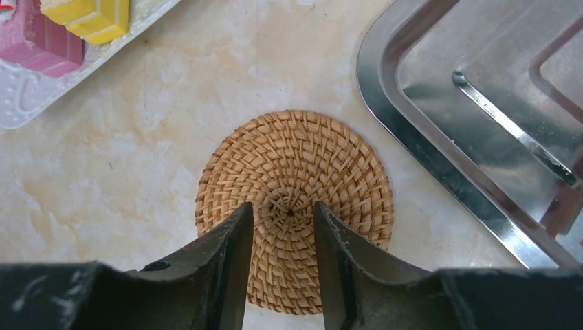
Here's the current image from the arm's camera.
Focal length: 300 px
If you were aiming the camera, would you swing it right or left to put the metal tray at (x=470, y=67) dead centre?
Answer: Right
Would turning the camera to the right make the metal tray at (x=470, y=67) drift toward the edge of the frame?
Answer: No
